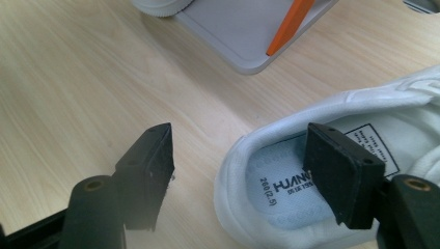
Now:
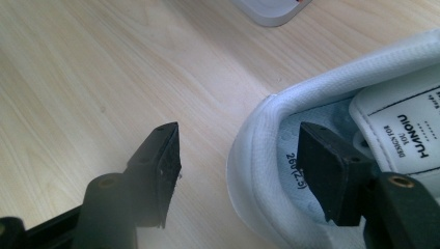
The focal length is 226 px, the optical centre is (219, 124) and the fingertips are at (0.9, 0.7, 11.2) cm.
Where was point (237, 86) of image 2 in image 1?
[222, 123]
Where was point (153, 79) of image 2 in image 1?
[153, 118]
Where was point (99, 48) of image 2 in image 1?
[106, 92]
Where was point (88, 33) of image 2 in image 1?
[98, 79]
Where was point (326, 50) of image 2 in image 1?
[293, 93]
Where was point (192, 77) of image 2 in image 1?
[186, 116]
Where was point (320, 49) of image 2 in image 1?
[288, 92]
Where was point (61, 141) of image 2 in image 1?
[72, 173]
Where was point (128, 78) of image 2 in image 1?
[131, 117]
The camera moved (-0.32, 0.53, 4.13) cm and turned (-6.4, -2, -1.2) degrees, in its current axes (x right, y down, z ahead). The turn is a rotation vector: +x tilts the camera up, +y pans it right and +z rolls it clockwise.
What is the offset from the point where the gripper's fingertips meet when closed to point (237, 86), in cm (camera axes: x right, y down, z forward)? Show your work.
Same point in image 1: (222, 123)
Lens distortion: small
Corrected for the turn = (222, 123) rotated by (6.4, 2, 1.2) degrees = (230, 98)
Parallax in y = 98 - 86 = 12 px
Pixels from centre = 98 - 124 = -26 px
Depth = (focal length * move down - pixels from centre * move ahead) / parallax = (226 * 0.53 - (-26) * 4.13) / 12 = (119.78 - (-107.38)) / 12 = 227.16 / 12 = 18.9 cm
Right of the camera = (x - centre x) * depth / focal length = (237 - 219) * 18.9 / 226 = 1.5 cm
Down from the camera = (y - centre y) * depth / focal length = (86 - 124) * 18.9 / 226 = -3.2 cm
Offset = (right, down, depth) - fingertips = (1.5, -3.2, 18.9) - (0.9, 0.7, 11.2) = (0.6, -3.9, 7.7) cm
Would closing now pinch that exact spot? no
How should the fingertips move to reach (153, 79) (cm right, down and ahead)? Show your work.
Same point in image 1: (153, 118)
Lens distortion: small, but the shift is too small to rely on once the turn is undone
Depth by eye ≈ 20.8 cm
Right of the camera = (x - centre x) * depth / focal length = (153 - 219) * 20.8 / 226 = -6.1 cm
Down from the camera = (y - centre y) * depth / focal length = (79 - 124) * 20.8 / 226 = -4.1 cm
Offset = (right, down, depth) - fingertips = (-6.1, -4.1, 20.8) - (0.9, 0.7, 11.2) = (-7.0, -4.8, 9.6) cm
Would closing now pinch that exact spot? no
